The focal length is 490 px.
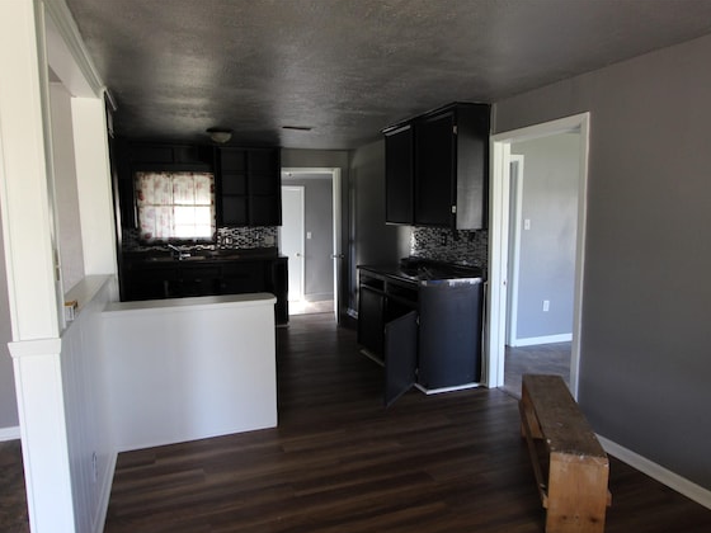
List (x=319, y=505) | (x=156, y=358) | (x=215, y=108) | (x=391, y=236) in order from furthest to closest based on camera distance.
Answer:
(x=391, y=236)
(x=215, y=108)
(x=156, y=358)
(x=319, y=505)

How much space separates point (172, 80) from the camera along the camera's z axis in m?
2.95

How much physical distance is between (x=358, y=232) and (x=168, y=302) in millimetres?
3594

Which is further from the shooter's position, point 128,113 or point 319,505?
point 128,113

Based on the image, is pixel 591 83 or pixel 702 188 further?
pixel 591 83

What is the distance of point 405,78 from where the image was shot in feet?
9.78

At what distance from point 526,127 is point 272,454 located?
9.04 feet

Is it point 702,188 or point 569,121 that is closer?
point 702,188

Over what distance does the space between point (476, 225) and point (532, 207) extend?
1562mm

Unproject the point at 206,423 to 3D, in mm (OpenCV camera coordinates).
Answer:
(-962, 1010, 3089)

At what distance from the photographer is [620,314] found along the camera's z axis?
2866mm

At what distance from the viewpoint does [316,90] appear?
3.25m

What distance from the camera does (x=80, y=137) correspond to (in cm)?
292

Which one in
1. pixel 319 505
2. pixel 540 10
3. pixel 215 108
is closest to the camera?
pixel 540 10

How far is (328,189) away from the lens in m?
7.67

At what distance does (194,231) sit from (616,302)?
4688mm

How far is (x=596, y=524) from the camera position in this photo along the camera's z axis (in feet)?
7.20

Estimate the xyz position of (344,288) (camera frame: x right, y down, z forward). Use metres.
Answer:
(-0.15, 0.31, 6.69)

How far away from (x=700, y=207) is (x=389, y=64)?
1.72 m

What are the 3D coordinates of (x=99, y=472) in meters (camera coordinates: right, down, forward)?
(-1.24, 1.00, 2.30)

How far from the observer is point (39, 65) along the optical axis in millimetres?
1509

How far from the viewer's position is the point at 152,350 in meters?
2.92

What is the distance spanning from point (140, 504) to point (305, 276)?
548 centimetres
